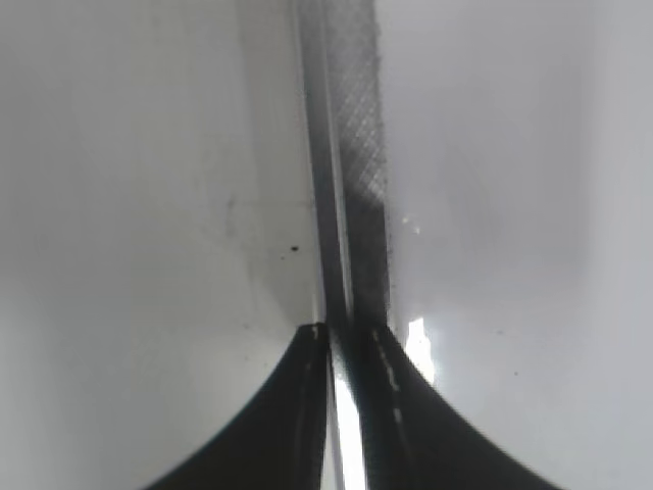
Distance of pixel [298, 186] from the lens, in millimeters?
113
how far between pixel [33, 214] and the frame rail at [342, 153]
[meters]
0.071
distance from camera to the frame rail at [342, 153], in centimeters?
11.1
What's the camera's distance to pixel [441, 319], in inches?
4.8
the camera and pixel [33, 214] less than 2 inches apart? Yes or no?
No
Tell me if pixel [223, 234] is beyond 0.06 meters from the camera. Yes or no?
Yes
